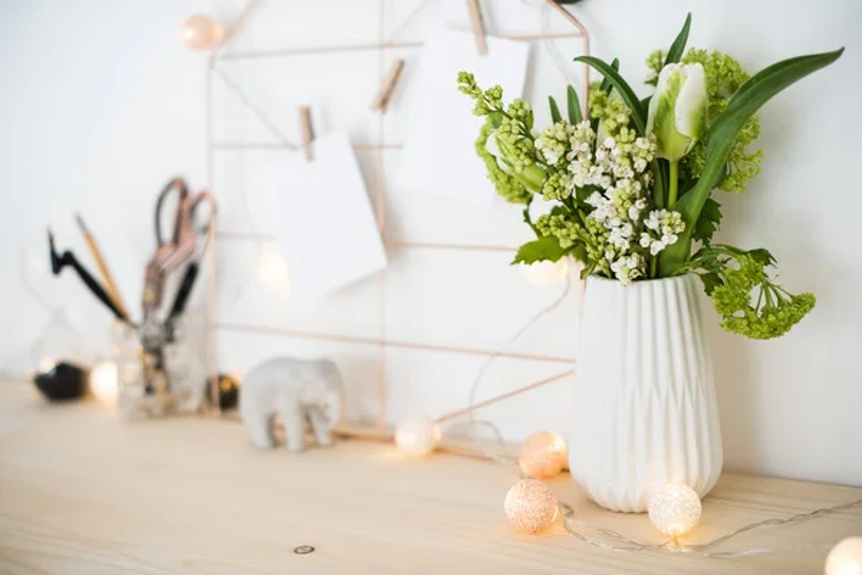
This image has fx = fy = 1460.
<question>I need the length of the white ceramic vase. Answer in centimeters.</question>
<answer>around 17 cm</answer>
<question>how wide would u say the blank white note card seen at (318, 216) is
Answer in centimeters.</question>
<answer>around 10 cm</answer>
<question>For a 20 cm opening, is the white ceramic vase narrow enough? Reply YES or NO.</question>
<answer>YES</answer>
<question>Which of the white ceramic vase and the paintbrush is at the front, depth-wise?</question>
<answer>the white ceramic vase</answer>
<question>distance from camera to the blank white note card seen at (318, 216), in centimeters?</question>
<answer>around 128 cm</answer>
